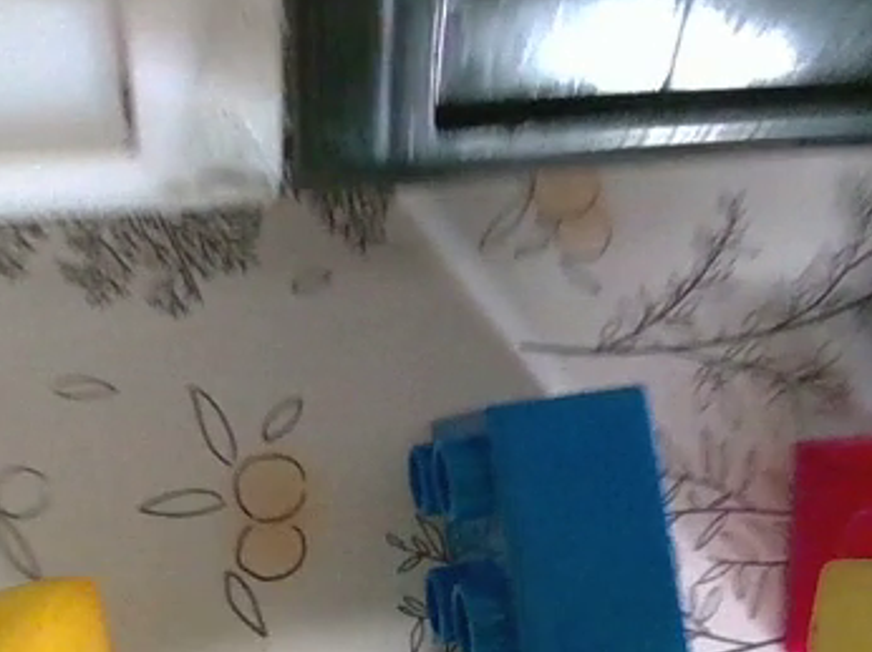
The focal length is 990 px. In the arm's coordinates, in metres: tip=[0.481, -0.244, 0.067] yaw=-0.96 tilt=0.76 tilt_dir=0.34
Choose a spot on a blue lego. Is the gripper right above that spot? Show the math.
Blue lego: pixel (573, 638)
Spot straight below the gripper: (386, 595)
Offset right in the image ≈ 0.015 m
Offset up in the image ≈ -0.003 m
Image right, in the arm's axes = (cos(yaw), sin(yaw)) = (cos(-0.96), sin(-0.96)) = (0.574, -0.819)
Image up, in the arm's axes = (-sin(yaw), cos(yaw)) = (0.819, 0.574)
Move = offset right * image right + offset up * image up = 0.015 * (0.574, -0.819) + (-0.003) * (0.819, 0.574) = (0.006, -0.014) m
Goal = tip + move = (0.481, -0.244) + (0.006, -0.014) = (0.487, -0.258) m
Length of the move = sqrt(0.006^2 + (-0.014)^2) = 0.015 m
Lined up (within 0.02 m)? 0.015 < 0.02, so yes
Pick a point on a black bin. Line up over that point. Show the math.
Black bin: pixel (739, 59)
Spot straight below the gripper: (386, 595)
Offset right in the image ≈ 0.037 m
Offset up in the image ≈ 0.063 m
Image right, in the arm's axes = (cos(yaw), sin(yaw)) = (cos(-0.96), sin(-0.96)) = (0.574, -0.819)
Image up, in the arm's axes = (-sin(yaw), cos(yaw)) = (0.819, 0.574)
Move = offset right * image right + offset up * image up = 0.037 * (0.574, -0.819) + 0.063 * (0.819, 0.574) = (0.073, 0.006) m
Goal = tip + move = (0.481, -0.244) + (0.073, 0.006) = (0.554, -0.238) m
Length of the move = sqrt(0.073^2 + 0.006^2) = 0.073 m
Already lined up (within 0.02 m)? 0.073 >= 0.02, so no
